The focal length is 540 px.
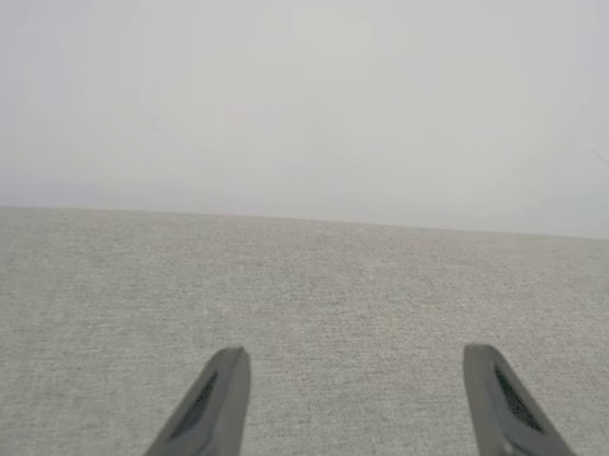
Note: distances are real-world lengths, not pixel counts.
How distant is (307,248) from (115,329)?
109mm

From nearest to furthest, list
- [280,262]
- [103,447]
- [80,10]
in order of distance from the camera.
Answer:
[103,447]
[280,262]
[80,10]

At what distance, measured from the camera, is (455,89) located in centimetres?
49.9

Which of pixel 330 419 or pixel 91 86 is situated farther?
pixel 91 86

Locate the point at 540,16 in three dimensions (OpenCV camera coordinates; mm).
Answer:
(211, -190, 474)

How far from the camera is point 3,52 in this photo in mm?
438

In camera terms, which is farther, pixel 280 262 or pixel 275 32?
pixel 275 32

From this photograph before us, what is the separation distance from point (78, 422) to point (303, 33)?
1.173 ft

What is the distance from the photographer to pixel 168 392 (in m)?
0.209

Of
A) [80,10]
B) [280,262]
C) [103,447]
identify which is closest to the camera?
[103,447]

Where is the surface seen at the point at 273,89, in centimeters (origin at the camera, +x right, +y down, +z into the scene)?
(-2.6, -11.9, 47.8)

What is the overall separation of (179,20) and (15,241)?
231 mm

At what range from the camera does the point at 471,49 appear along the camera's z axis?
18.95 inches

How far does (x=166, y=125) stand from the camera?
0.482 meters

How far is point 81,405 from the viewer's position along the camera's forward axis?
0.203m

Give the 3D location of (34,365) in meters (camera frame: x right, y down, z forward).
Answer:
(-0.106, 0.055, 0.218)

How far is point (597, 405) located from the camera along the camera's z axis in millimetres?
216

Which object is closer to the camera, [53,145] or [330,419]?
[330,419]

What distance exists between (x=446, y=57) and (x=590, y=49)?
5.75 inches

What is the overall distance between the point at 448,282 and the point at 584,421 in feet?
0.320

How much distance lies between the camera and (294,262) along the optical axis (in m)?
0.289

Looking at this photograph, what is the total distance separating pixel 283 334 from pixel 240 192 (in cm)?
29.9

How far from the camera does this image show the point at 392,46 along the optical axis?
0.472 m
